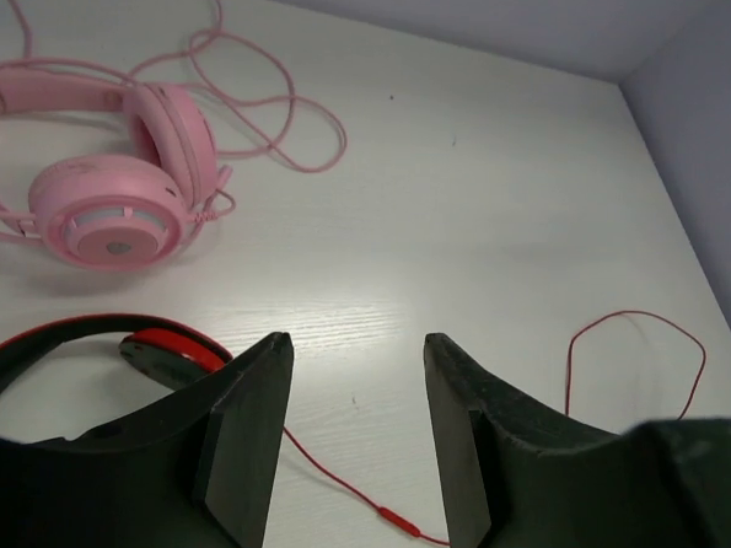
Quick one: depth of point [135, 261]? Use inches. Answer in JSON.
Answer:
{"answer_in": 14.9}
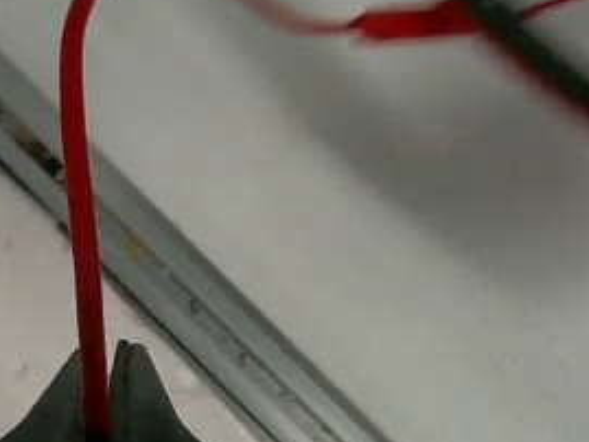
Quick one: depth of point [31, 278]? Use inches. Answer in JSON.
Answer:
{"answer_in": 13.5}
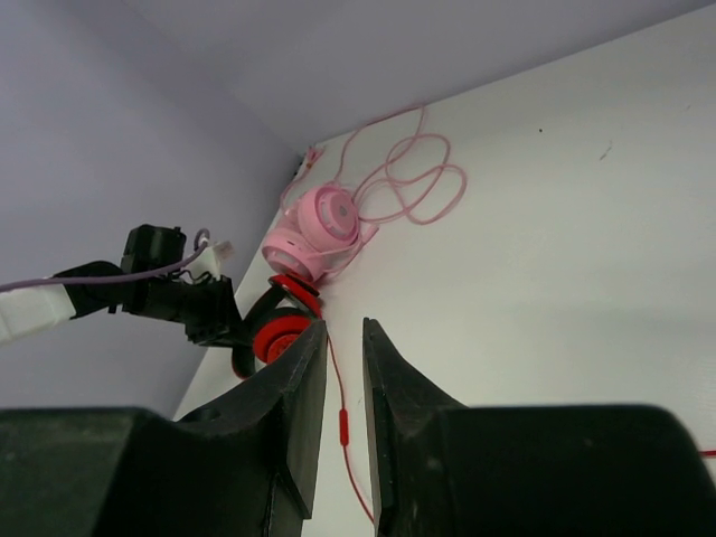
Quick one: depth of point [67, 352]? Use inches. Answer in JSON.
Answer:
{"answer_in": 28.9}
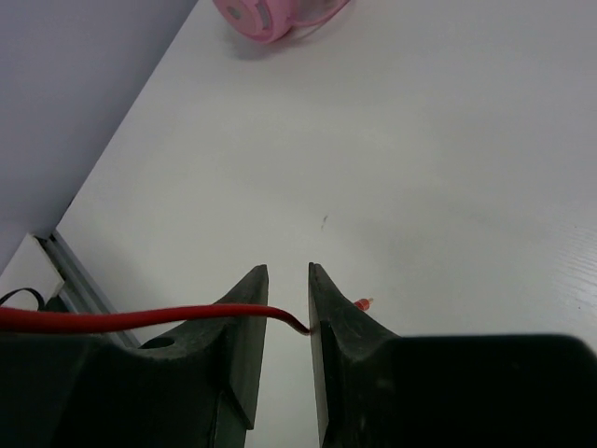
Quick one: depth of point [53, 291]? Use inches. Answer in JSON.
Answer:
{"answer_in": 18.5}
